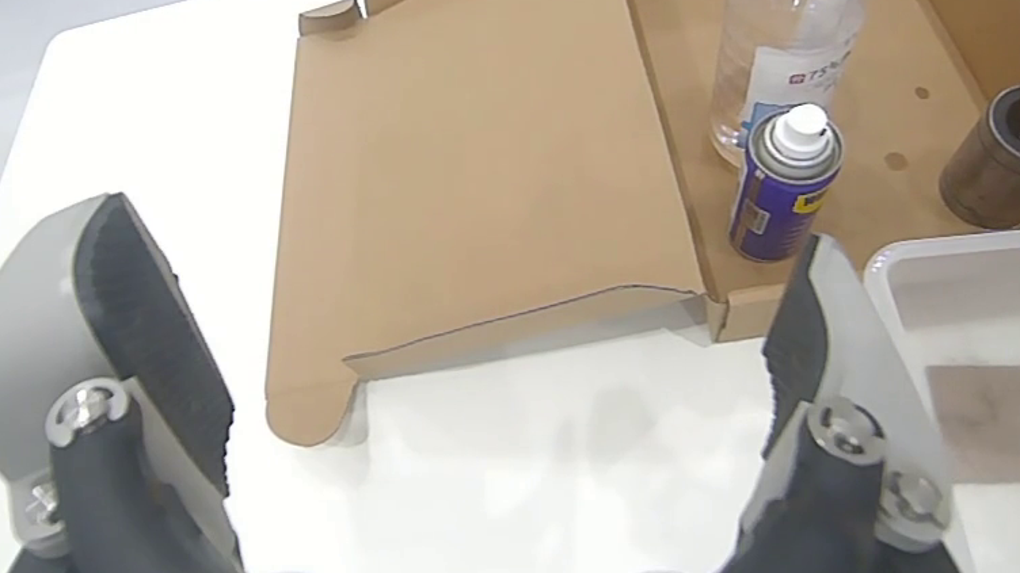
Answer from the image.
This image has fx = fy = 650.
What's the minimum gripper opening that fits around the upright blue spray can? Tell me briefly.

About 4.0 cm across.

